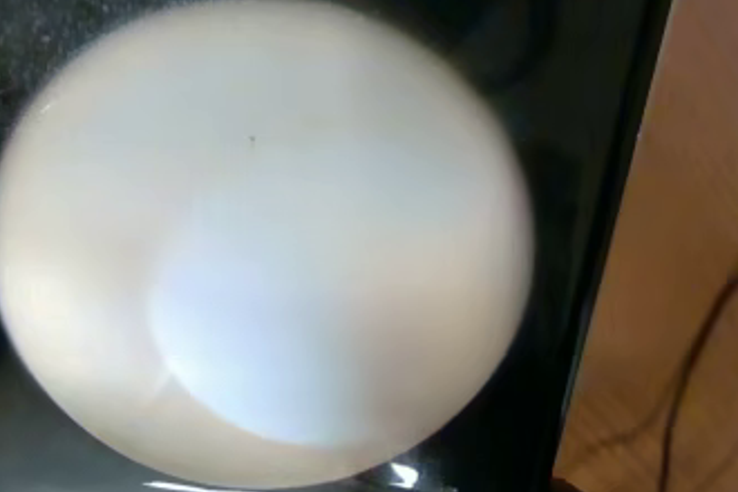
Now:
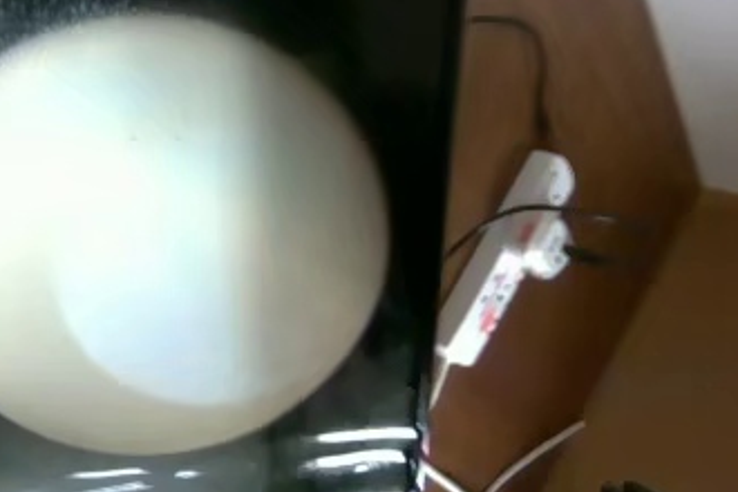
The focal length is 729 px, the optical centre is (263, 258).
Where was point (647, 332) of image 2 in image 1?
out of view
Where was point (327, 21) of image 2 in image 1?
moved
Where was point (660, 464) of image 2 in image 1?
out of view
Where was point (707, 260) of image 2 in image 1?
out of view
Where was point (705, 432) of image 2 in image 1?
out of view
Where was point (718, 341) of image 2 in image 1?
out of view
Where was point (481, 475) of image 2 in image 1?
out of view
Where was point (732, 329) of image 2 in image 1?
out of view
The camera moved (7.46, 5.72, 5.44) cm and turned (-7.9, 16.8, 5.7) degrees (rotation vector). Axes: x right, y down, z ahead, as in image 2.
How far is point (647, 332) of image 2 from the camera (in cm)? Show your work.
Same point in image 1: out of view, so can't triangulate
Depth ~ 95.1 cm
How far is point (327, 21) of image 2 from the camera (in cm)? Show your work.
Same point in image 1: it moved, so can't triangulate
Depth ~ 7.6 cm
